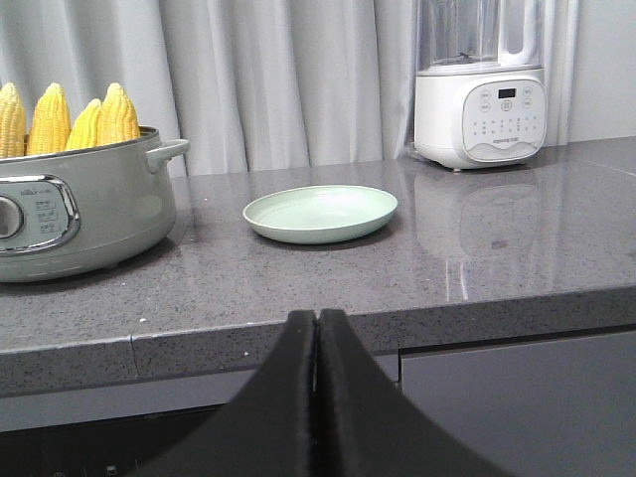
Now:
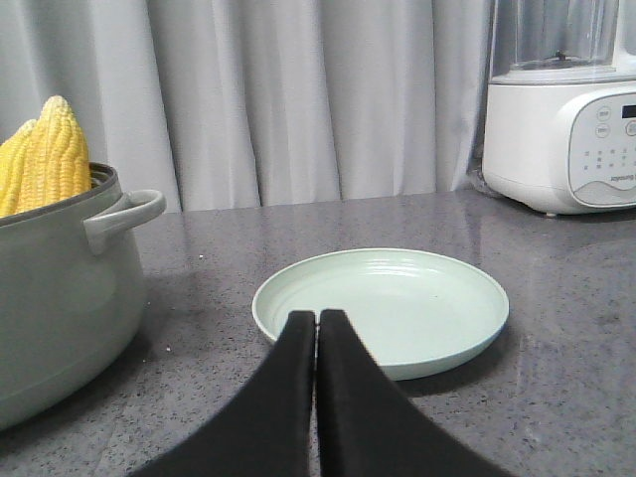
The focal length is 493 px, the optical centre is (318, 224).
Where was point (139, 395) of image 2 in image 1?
[177, 256]
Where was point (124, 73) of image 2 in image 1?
[144, 69]
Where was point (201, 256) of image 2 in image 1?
[205, 199]
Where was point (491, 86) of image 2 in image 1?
[417, 78]
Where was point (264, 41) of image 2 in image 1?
[249, 45]
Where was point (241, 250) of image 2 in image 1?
[234, 196]
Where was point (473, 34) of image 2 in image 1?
[405, 39]
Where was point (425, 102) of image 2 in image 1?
[372, 91]
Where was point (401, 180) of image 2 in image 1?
[356, 151]
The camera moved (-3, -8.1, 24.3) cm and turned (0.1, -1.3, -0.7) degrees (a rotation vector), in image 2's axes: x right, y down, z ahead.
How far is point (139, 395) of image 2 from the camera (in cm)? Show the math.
Same point in image 1: (177, 256)
Lens distortion: small
With the camera's turn undone = (177, 256) rotated by (-0.1, 1.3, 0.7) degrees = (189, 255)
Shift in y = 255 - 395 = -140 px
Pixels from centre = 255 - 224 = 31 px
Depth = (focal length * move down - pixels from centre * move ahead) / shift = (493 * (-8.1) - 31 * 24.3) / (-140) = (-3993.3 - 753.3) / (-140) = -4746.6 / (-140) = 33.9 cm
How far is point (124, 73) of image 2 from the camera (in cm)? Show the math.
Same point in image 1: (144, 69)
Lens distortion: small
With the camera's turn undone = (144, 69) rotated by (-0.1, 1.3, 0.7) degrees = (158, 69)
Shift in x = 158 - 124 = 34 px
Pixels from centre = 158 - 318 = -160 px
Depth = (focal length * move right - pixels from centre * move ahead) / shift = (493 * (-3) - (-160) * 24.3) / 34 = (-1479 - (-3888)) / 34 = 2409 / 34 = 70.9 cm
